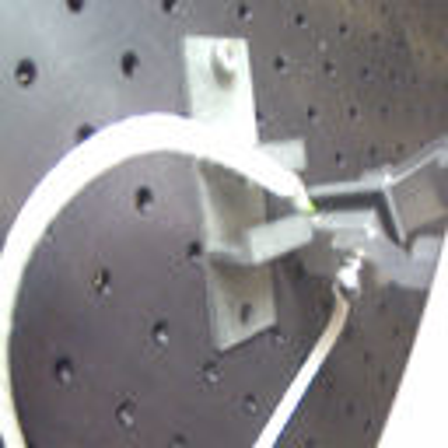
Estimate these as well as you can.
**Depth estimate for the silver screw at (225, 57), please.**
~12.6 cm

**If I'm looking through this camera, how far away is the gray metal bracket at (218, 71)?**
~12.5 cm

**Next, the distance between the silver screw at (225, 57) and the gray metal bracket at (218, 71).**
~0.5 cm

